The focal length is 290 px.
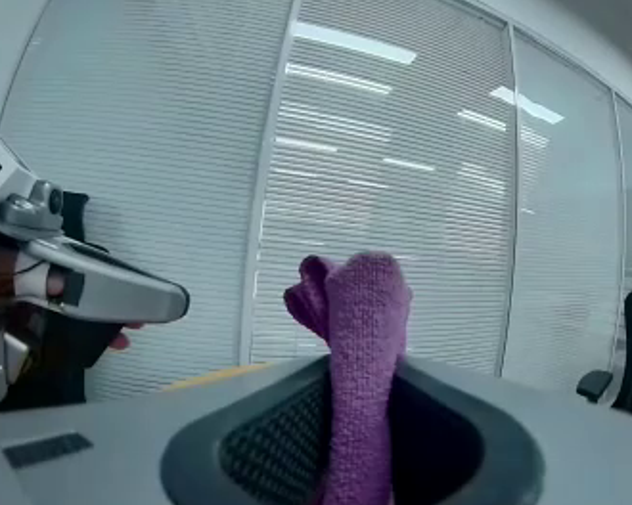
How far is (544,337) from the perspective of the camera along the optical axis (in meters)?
1.202

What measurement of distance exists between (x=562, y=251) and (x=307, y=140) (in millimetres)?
1405

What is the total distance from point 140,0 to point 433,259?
1.612 m

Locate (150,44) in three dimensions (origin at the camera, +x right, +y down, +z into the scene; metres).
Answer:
(-0.663, -0.755, 0.887)

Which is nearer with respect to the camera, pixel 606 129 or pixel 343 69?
pixel 343 69

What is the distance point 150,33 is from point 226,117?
496 mm

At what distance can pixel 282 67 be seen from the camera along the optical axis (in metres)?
0.961

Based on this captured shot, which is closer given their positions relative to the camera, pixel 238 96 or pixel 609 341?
pixel 238 96

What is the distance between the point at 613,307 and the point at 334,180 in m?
2.011

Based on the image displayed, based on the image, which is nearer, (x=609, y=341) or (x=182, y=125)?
(x=182, y=125)

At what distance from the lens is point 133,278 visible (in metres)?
0.171

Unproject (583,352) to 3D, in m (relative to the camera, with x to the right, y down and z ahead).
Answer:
(1.560, 0.668, 1.271)

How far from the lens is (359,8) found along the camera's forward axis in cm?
98.9

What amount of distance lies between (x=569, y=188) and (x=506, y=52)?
0.842m

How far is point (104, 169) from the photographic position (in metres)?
0.901

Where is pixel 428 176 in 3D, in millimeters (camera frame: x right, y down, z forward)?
(443, -300, 1065)

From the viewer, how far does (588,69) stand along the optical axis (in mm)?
1189

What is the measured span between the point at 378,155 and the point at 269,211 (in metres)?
0.456

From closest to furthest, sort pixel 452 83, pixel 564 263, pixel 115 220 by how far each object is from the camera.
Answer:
1. pixel 115 220
2. pixel 452 83
3. pixel 564 263

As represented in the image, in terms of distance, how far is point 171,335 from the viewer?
97.6 centimetres

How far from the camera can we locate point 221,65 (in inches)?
36.79

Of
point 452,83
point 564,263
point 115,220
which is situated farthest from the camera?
point 564,263

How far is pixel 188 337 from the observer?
3.236ft
